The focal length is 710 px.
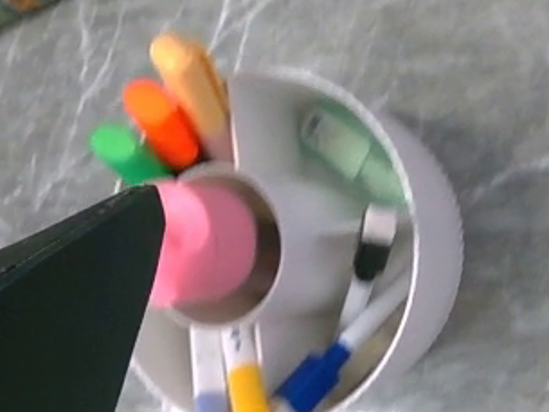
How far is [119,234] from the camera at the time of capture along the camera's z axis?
5.32 inches

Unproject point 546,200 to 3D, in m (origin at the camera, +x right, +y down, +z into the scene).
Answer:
(0.131, -0.002, 0.329)

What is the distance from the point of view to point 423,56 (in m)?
0.363

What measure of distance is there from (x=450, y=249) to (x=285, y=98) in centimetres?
10.3

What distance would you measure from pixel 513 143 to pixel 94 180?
0.266 m

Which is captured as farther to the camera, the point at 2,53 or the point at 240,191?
the point at 2,53

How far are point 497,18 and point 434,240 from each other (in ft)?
0.448

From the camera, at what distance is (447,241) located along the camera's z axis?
11.61 inches

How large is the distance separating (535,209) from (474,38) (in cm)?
9.3

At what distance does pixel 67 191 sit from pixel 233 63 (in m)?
0.142

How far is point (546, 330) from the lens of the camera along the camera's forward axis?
0.327 metres

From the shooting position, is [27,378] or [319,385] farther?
[319,385]

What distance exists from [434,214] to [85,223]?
18.3 centimetres

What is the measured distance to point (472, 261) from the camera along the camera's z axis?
346 millimetres

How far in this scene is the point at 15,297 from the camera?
0.101 m

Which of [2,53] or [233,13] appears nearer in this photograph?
[233,13]

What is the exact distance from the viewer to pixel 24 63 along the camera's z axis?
50.7 cm

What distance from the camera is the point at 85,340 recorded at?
0.402 feet

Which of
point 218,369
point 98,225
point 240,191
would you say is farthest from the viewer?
point 218,369

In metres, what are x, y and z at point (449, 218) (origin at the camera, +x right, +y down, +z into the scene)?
(0.075, 0.006, 0.301)

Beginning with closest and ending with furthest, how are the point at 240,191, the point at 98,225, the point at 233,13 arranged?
1. the point at 98,225
2. the point at 240,191
3. the point at 233,13

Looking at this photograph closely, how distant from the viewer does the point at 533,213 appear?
1.089 feet

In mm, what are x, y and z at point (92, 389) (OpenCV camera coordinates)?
(-29, 30, 127)
